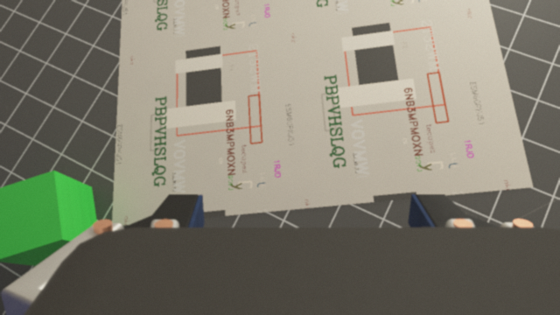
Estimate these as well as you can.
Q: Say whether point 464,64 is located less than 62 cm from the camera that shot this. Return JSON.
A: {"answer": true}
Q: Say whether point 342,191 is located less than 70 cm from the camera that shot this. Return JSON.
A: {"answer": true}
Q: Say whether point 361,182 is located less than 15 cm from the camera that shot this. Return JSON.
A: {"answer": false}
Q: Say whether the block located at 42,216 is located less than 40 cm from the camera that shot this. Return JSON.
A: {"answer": true}
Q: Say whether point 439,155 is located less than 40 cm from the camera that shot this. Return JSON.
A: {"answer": true}
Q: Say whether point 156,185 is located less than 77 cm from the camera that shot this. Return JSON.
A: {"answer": true}
